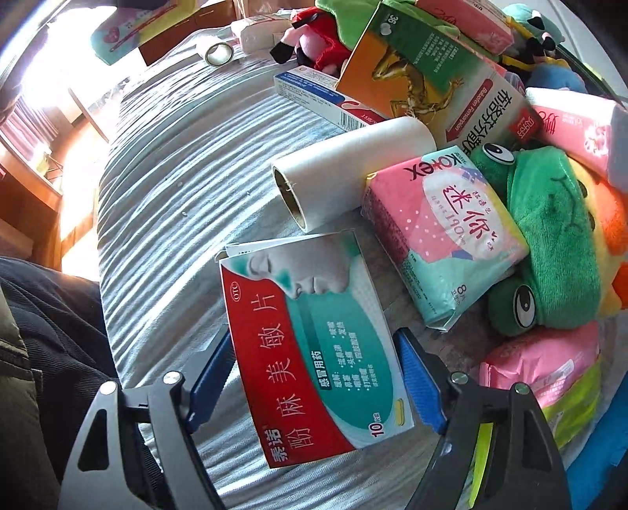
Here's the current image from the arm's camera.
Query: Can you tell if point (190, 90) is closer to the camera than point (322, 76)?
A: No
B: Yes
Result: A: No
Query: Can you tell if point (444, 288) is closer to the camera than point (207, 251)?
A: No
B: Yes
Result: B: Yes
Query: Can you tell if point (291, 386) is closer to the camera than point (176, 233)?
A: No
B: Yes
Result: B: Yes
